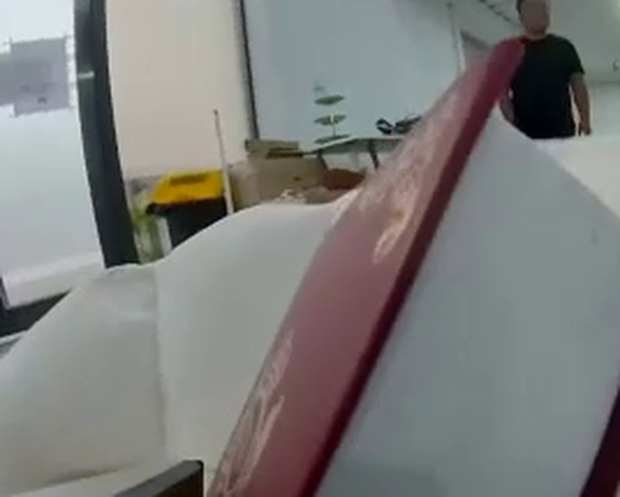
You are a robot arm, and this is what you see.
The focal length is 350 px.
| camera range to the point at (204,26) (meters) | 2.18 |
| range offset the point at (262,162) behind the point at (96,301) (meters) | 1.38 |
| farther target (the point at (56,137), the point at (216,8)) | point at (216,8) |
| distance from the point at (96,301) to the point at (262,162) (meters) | 1.47 |
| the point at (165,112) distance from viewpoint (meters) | 2.07 |
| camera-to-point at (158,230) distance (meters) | 1.97 |
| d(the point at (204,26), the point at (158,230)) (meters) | 1.41 |
